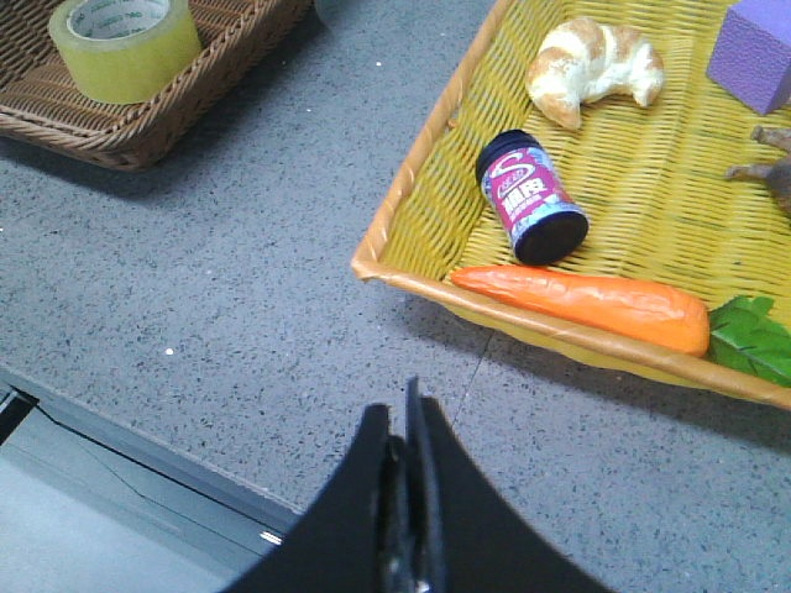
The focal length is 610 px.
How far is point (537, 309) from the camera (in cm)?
34.1
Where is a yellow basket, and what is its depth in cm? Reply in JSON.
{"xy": [644, 169], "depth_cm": 43.8}
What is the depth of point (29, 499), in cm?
121.6
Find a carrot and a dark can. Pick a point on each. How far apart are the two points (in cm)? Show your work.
Carrot: at (651, 311), depth ≈ 31.9 cm
Dark can: at (541, 219), depth ≈ 35.1 cm
Difference across the image ≈ 7.1 cm
Depth difference = 35.1 - 31.9 = 3.2 cm
Distance = sqrt(difference across the image^2 + depth difference^2) = sqrt(7.1^2 + 3.2^2) = 7.8 cm
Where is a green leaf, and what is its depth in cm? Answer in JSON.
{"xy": [750, 345], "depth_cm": 30.7}
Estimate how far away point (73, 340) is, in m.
0.383
